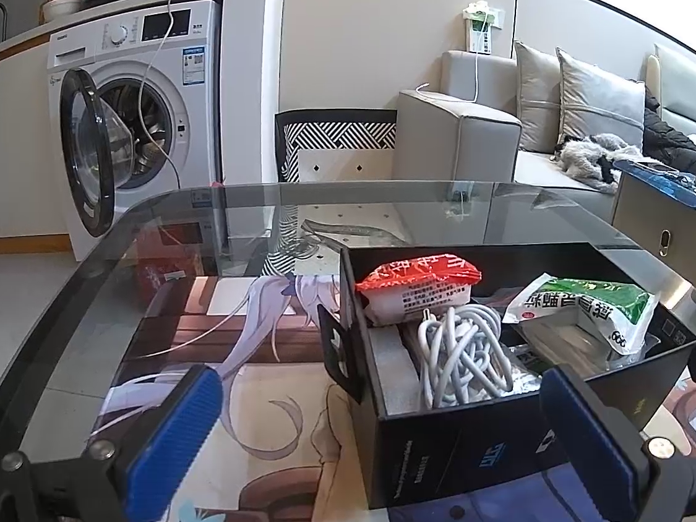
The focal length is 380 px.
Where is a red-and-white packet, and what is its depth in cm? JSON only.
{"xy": [403, 287], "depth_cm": 17.9}
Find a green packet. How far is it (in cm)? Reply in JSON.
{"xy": [620, 310], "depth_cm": 16.5}
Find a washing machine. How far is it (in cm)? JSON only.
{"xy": [111, 148], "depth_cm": 73.5}
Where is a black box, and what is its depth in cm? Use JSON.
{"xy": [451, 449], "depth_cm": 13.1}
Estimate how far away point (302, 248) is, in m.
0.387
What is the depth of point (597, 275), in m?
0.236
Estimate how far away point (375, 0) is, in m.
1.358
